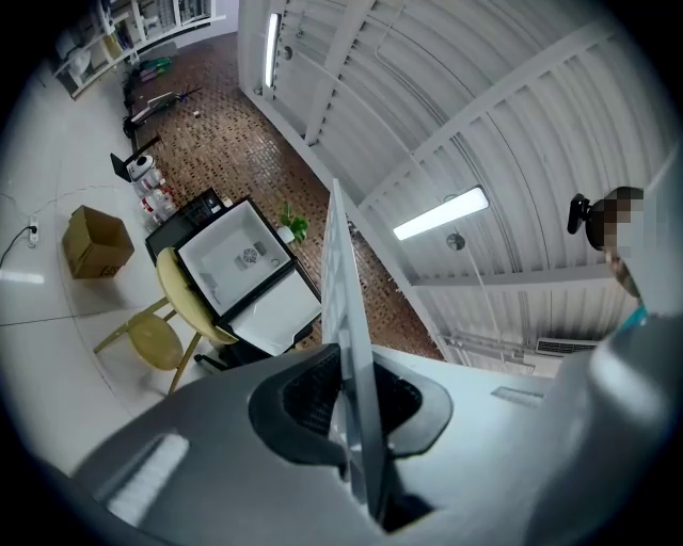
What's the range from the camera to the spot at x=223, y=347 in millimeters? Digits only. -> 973
